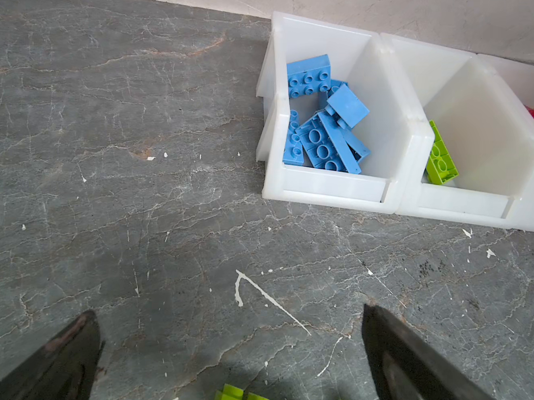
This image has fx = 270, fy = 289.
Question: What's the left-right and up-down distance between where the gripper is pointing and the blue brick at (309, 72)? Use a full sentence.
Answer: The lateral and vertical move bringing the gripper in line with the blue brick at (309, 72) is 0.083 m to the right and 0.050 m up.

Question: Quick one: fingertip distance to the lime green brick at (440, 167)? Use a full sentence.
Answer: The gap from the gripper tips to the lime green brick at (440, 167) is around 0.307 m.

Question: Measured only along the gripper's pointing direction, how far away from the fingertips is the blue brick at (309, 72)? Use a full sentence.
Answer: To be level with the blue brick at (309, 72), the gripper must still advance 0.245 m.

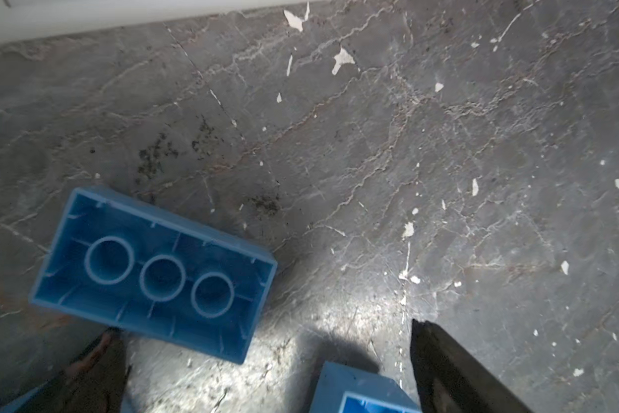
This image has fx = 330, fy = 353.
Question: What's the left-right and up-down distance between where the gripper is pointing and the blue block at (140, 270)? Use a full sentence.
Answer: The lateral and vertical move bringing the gripper in line with the blue block at (140, 270) is 0.039 m to the left and 0.015 m up.

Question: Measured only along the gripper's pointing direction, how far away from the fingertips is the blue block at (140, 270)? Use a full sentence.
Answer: To be level with the blue block at (140, 270), the gripper must still advance 0.015 m.

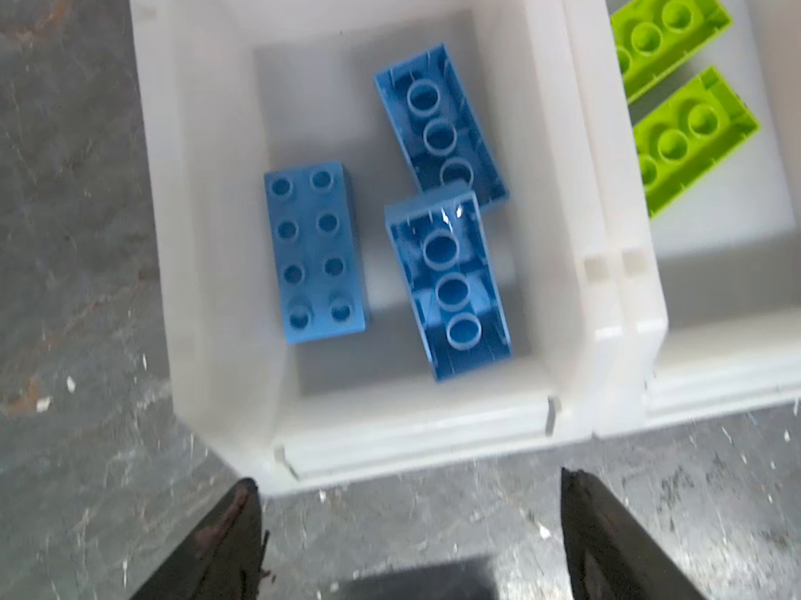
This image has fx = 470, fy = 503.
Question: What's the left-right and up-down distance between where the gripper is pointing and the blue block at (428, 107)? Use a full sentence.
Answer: The lateral and vertical move bringing the gripper in line with the blue block at (428, 107) is 0.007 m to the right and 0.048 m up.

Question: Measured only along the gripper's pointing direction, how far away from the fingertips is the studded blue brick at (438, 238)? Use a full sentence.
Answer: To be level with the studded blue brick at (438, 238), the gripper must still advance 0.084 m.

